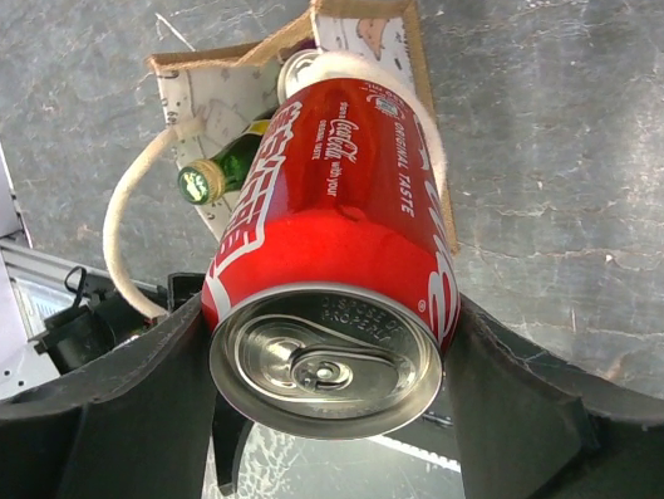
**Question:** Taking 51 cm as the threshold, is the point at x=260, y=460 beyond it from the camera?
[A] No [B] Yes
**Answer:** [B] Yes

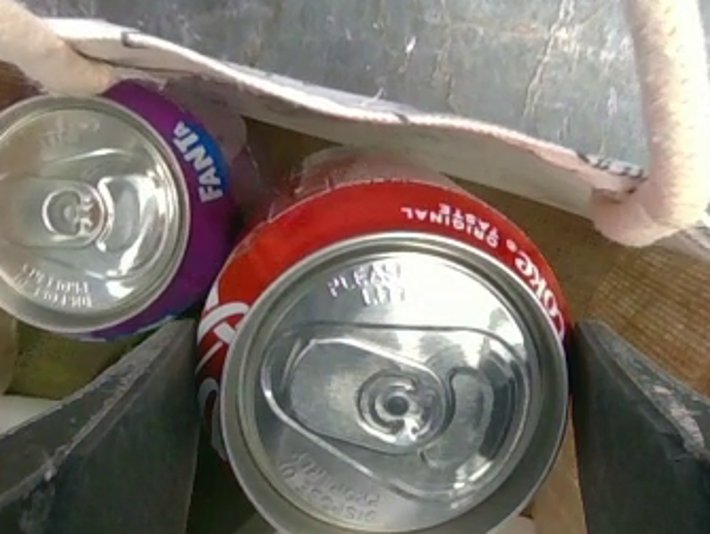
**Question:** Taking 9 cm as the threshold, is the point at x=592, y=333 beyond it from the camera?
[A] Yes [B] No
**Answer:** [A] Yes

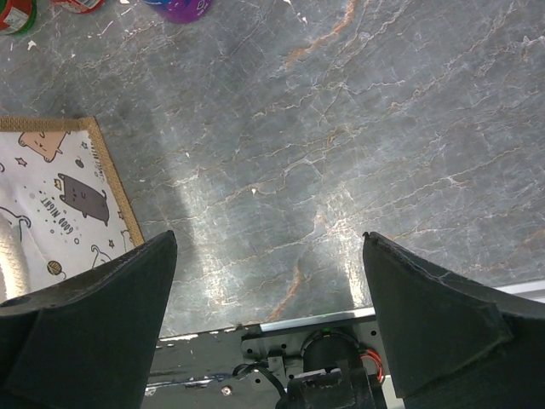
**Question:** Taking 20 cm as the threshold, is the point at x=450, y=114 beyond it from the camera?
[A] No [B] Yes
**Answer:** [B] Yes

